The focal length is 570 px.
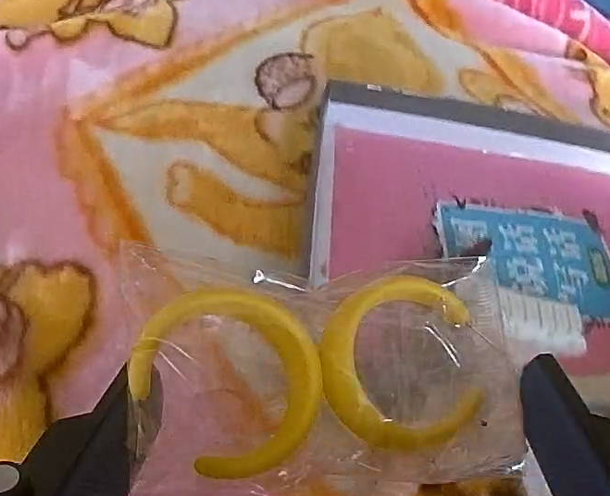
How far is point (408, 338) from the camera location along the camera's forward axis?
12.7 centimetres

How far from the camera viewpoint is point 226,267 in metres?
0.30

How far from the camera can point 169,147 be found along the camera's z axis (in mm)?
357

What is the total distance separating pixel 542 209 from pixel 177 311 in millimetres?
317

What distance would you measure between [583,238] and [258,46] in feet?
0.98

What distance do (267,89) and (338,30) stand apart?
0.13 m

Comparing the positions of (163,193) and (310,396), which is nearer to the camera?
(310,396)

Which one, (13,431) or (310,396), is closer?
(310,396)

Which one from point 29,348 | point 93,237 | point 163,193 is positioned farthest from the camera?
point 163,193

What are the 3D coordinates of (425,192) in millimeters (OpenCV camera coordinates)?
(79, -37, 367)

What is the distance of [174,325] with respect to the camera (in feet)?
0.38

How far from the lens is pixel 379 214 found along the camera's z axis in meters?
0.35

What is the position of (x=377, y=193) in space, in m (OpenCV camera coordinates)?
(0.046, -0.034, 0.360)

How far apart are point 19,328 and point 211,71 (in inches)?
9.89

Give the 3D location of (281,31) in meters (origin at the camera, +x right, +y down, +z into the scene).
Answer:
(-0.022, -0.191, 0.479)

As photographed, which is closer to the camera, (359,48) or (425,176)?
(425,176)

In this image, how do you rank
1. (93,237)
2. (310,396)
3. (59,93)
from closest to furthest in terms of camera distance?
(310,396) → (93,237) → (59,93)

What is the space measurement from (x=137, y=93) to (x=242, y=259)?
6.62 inches

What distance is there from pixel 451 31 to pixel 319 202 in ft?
1.00

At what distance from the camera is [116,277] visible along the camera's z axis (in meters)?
0.29

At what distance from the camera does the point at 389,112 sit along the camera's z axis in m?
0.39

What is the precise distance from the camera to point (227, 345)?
118 mm

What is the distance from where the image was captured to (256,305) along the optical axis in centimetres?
11.8
